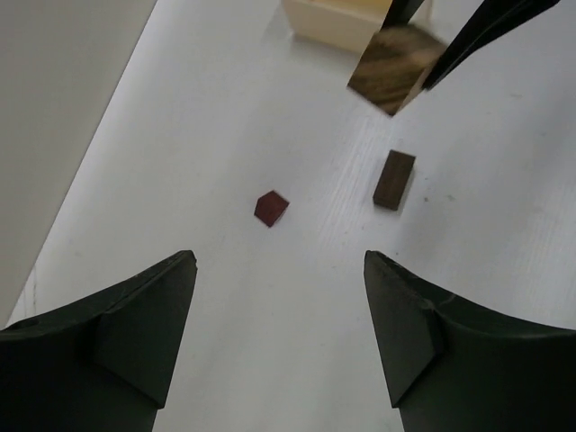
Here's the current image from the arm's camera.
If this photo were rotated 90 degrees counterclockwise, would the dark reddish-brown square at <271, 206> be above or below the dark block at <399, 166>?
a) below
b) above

a

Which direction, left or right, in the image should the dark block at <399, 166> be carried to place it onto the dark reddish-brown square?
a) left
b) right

a

